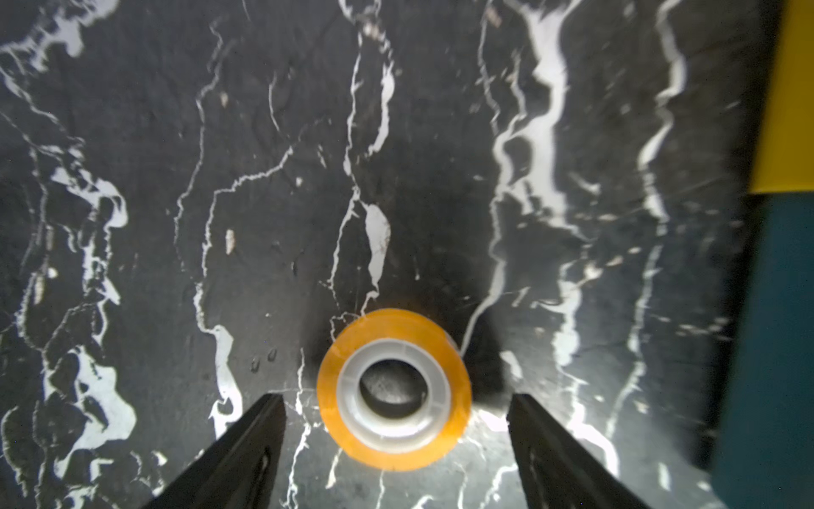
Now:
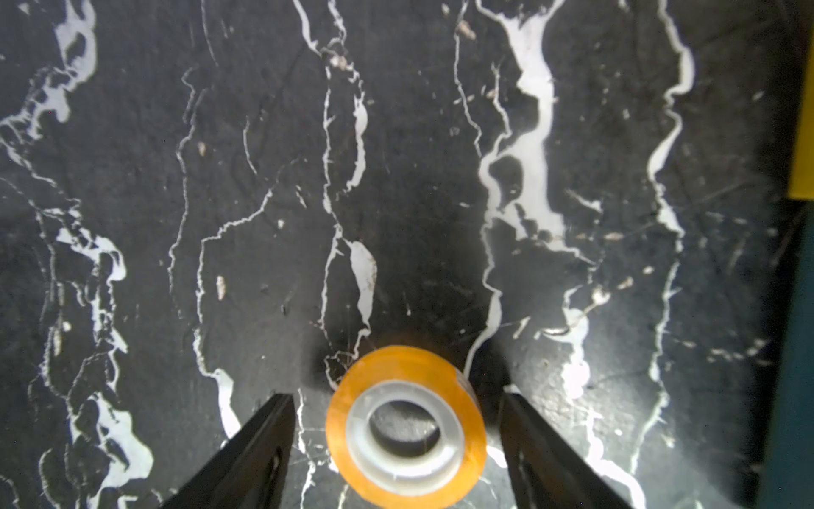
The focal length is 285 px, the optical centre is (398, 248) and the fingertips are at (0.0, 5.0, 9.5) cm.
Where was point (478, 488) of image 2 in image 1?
[467, 449]
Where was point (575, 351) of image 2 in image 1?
[567, 321]
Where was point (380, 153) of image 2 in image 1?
[403, 122]
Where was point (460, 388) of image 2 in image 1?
[450, 348]
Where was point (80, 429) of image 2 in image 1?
[55, 385]
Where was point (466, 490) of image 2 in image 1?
[449, 448]
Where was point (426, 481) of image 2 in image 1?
[411, 440]
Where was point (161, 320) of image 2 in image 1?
[161, 272]
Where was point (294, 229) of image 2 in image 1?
[311, 188]
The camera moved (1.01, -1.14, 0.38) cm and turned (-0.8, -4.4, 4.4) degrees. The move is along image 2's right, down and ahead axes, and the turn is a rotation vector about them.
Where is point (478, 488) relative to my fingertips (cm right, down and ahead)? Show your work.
Same point in image 1: (467, 449)
Lens distortion: small
With the camera's turn undone = (467, 449) rotated by (0.8, 4.4, -4.4) degrees = (505, 441)
Parallax in y = 441 − 488 = -47 px
Pixels from centre = 441 − 248 = 193 px
Depth = (focal length × move down − pixels from centre × move ahead) ÷ parallax = (285 × (-1.14) − 193 × 0.38) ÷ (-47) = (-324.9 − 73.34) ÷ (-47) = -398.24 ÷ (-47) = 8.5 cm
Right of the camera ≈ 2.4 cm
Down from the camera ≈ 6.7 cm
From the fingertips = (right, down, depth) − fingertips = (2.4, 6.7, 8.5) − (0.0, 5.0, 9.5) = (2.4, 1.7, -1.0) cm
Is that point where the fingertips would close? maybe
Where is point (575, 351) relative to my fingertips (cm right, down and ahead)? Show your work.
Same point in image 1: (567, 321)
Lens distortion: small
With the camera's turn undone = (567, 321) rotated by (0.8, 4.4, -4.4) degrees = (603, 306)
Parallax in y = 306 − 351 = -45 px
Pixels from centre = 306 − 248 = 58 px
Depth = (focal length × move down − pixels from centre × move ahead) ÷ parallax = (285 × (-1.14) − 58 × 0.38) ÷ (-45) = (-324.9 − 22.04) ÷ (-45) = -346.94 ÷ (-45) = 7.7 cm
Right of the camera ≈ 4.8 cm
Down from the camera ≈ 2.6 cm
From the fingertips = (right, down, depth) − fingertips = (4.8, 2.6, 7.7) − (0.0, 5.0, 9.5) = (4.8, -2.4, -1.8) cm
Is that point where the fingertips would close? no
